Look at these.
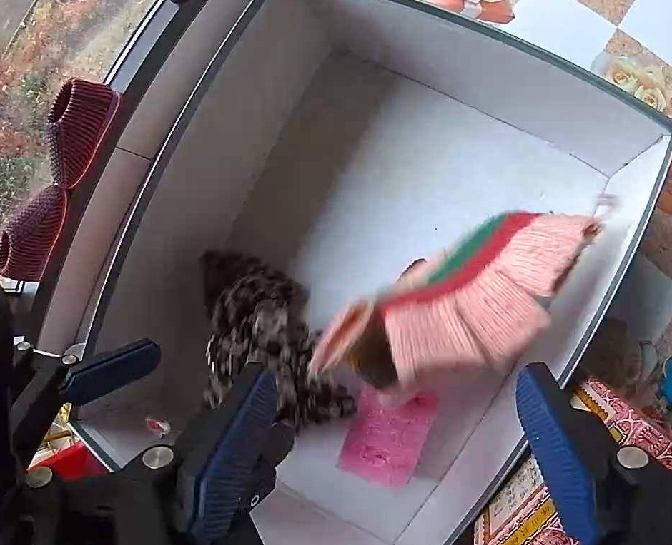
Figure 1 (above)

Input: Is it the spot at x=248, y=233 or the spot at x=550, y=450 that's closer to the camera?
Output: Pretty sure it's the spot at x=550, y=450.
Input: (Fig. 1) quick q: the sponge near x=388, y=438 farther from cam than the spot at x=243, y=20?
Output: yes
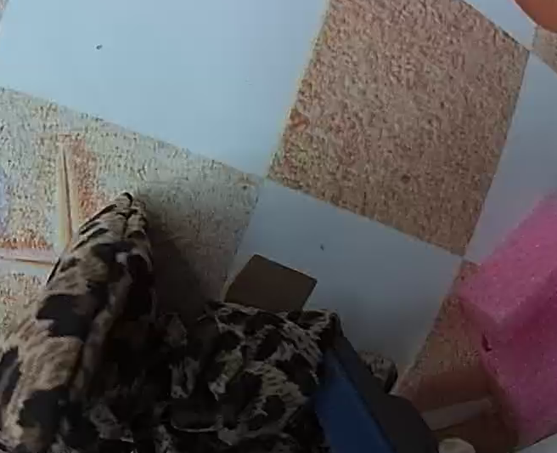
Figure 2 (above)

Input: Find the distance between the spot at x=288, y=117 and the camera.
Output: It's 12.0 cm away.
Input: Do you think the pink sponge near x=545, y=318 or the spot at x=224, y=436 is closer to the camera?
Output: the spot at x=224, y=436
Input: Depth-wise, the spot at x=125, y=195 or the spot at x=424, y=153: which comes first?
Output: That would be the spot at x=125, y=195.
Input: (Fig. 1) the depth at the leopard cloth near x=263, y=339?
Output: About 24.7 cm.
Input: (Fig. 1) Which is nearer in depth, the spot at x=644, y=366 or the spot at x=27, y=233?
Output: The spot at x=644, y=366 is nearer.
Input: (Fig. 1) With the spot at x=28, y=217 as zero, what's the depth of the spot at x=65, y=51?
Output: About 110.1 cm further away.
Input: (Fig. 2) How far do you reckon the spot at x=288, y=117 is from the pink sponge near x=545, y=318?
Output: Estimated: 9.6 cm.
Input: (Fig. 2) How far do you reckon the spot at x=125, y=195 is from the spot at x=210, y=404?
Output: About 4.8 cm apart.
